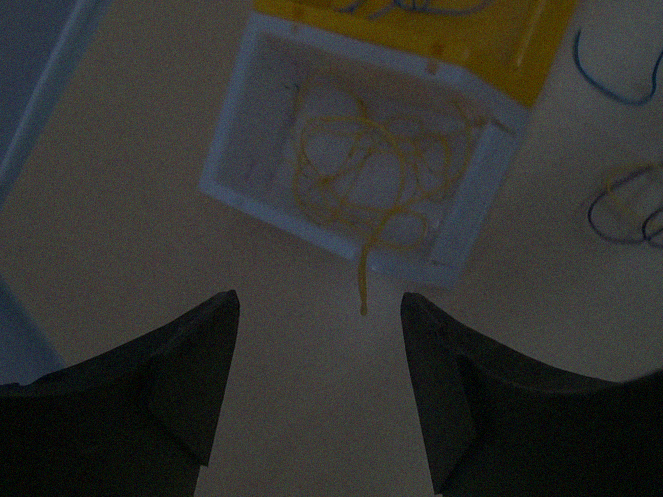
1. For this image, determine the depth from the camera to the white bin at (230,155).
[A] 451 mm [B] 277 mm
B
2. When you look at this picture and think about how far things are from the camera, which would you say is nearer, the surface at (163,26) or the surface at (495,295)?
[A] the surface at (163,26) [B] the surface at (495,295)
B
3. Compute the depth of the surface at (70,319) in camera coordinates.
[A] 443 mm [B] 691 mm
A
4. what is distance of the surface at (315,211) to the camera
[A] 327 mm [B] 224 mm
A
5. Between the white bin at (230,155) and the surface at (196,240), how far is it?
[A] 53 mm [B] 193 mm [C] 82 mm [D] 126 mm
D
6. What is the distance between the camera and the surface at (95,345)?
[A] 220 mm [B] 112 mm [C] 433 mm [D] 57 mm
C
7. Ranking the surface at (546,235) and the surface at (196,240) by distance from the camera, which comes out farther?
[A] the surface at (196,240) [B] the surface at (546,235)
A
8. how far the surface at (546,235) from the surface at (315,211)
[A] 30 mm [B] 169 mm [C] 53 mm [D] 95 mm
B
